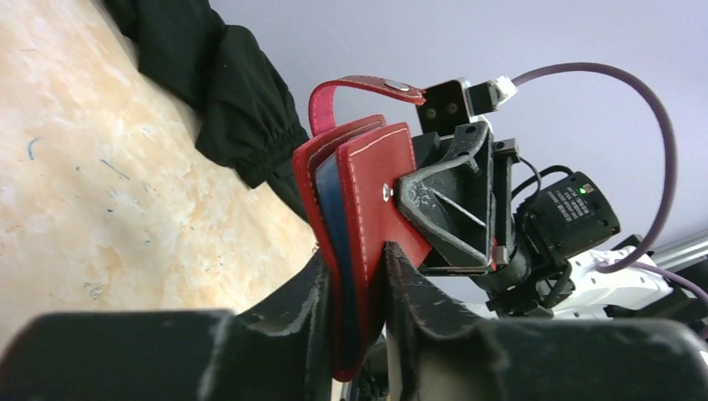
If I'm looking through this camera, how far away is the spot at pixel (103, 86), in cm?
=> 30.8 centimeters.
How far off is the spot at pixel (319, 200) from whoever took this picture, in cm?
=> 11.4 centimeters.
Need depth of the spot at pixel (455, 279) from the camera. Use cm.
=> 79.0 centimeters.
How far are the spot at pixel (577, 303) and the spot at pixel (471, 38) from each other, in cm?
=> 45.4 centimeters.
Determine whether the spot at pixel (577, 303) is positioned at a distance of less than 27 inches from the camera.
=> Yes.
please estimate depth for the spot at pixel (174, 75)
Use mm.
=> 380 millimeters.
